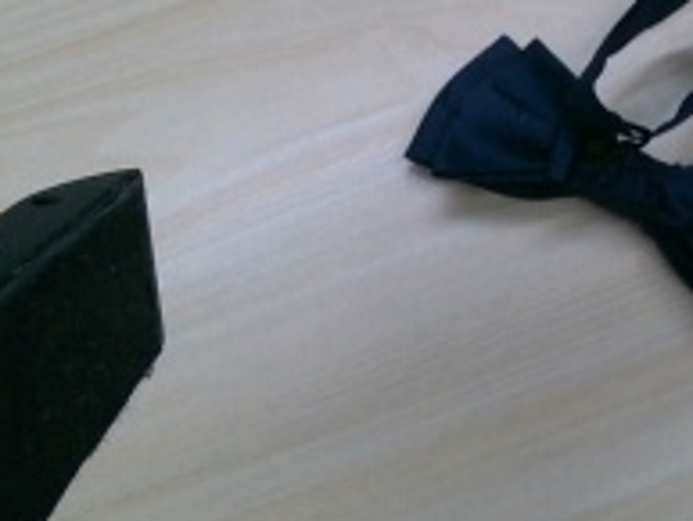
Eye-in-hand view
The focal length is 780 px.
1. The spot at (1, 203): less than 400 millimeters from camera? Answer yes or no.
yes
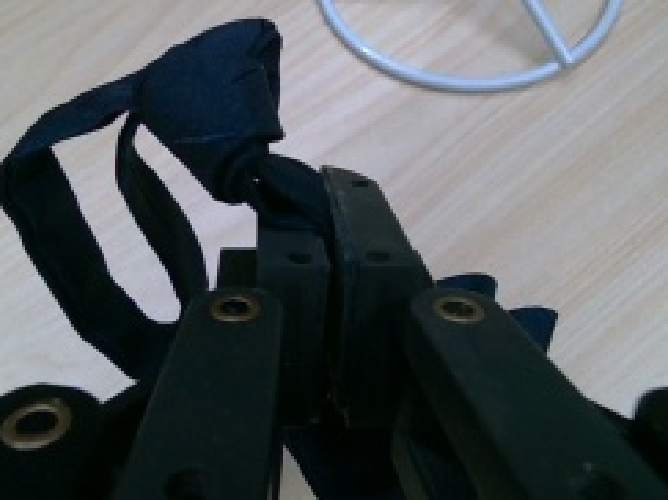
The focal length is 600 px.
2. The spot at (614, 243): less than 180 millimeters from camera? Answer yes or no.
no
